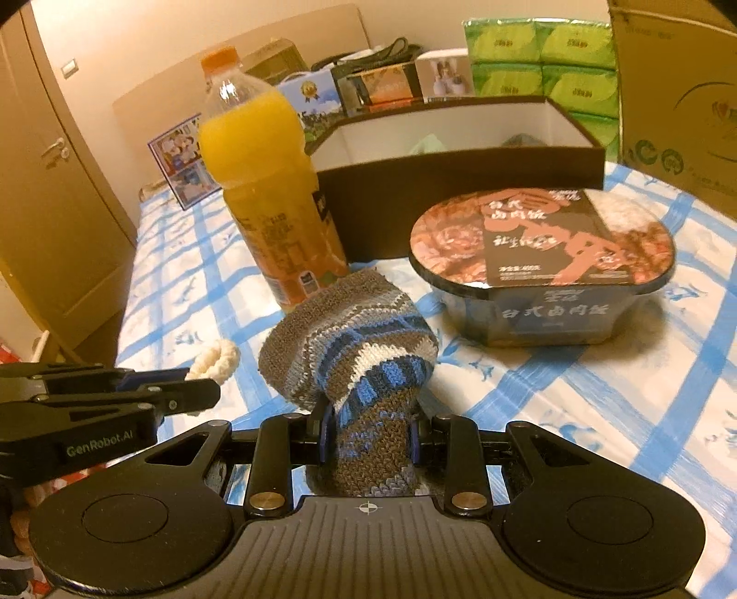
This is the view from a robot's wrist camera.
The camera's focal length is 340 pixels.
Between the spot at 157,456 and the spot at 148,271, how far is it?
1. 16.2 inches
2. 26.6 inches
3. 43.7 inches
2.

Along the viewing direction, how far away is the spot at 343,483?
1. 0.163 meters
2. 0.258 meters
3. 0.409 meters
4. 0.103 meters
4.

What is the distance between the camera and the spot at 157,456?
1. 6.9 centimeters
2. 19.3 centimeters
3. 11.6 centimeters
1.

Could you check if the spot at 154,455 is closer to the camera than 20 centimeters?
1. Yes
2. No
1.

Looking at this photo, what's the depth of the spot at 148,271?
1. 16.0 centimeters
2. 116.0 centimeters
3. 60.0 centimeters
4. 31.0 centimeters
3.

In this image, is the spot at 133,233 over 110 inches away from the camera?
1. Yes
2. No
2.

